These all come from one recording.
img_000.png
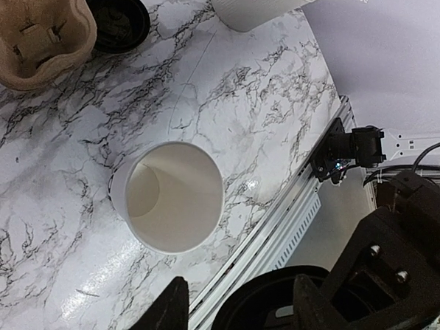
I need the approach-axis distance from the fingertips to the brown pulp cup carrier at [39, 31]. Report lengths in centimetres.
14.8 cm

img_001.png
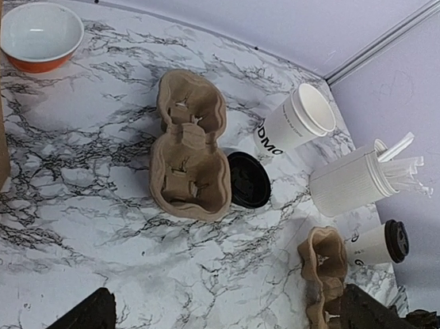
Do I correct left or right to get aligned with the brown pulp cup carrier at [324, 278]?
Right

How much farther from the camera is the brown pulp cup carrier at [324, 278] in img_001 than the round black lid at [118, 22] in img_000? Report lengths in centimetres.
13.9 cm

